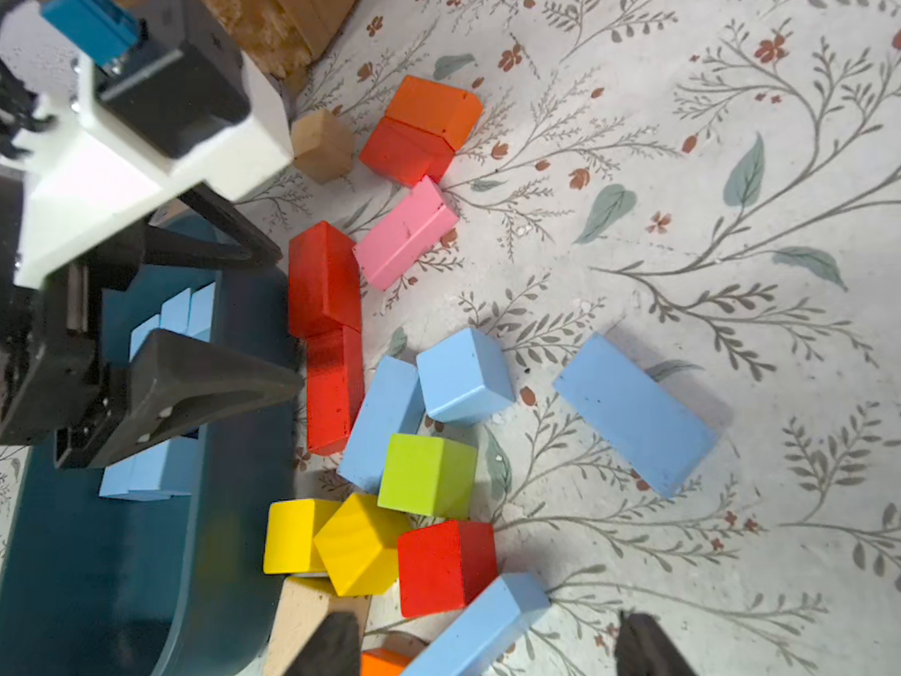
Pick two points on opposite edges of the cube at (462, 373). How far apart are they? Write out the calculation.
Physical size ≈ 3.9 cm
Opposite edges: (454, 334), (474, 423)
Apparent size = √((474 − 454)² + (423 − 334)²) = 91 px
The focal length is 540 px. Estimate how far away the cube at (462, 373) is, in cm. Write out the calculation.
Depth = focal length × physical size ÷ apparent size = 540 × 3.9 ÷ 91 = 23.1 cm
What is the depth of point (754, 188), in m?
0.226
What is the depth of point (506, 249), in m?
0.280
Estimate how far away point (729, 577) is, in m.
0.189
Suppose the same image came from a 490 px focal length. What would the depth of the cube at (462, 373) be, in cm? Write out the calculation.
Depth = focal length × physical size ÷ apparent size = 490 × 3.9 ÷ 91 = 21.0 cm
